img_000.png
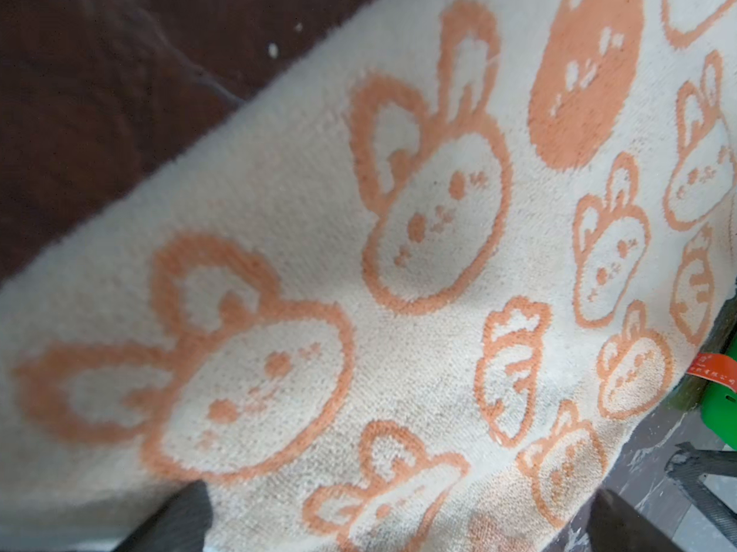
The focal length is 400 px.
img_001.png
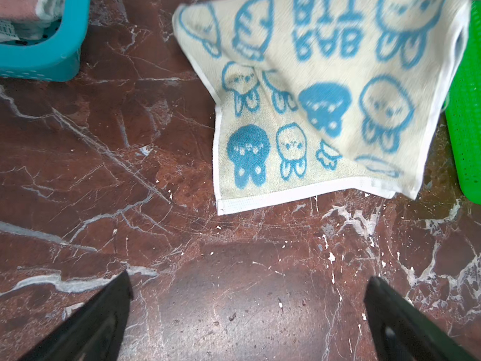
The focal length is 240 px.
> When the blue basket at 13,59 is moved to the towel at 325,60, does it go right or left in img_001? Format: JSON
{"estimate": "right"}
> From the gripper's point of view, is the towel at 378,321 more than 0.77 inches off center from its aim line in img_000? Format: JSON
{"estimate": true}
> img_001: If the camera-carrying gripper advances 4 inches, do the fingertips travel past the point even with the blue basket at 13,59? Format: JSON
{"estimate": true}
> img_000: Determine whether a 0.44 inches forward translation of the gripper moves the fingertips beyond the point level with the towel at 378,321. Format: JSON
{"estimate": false}
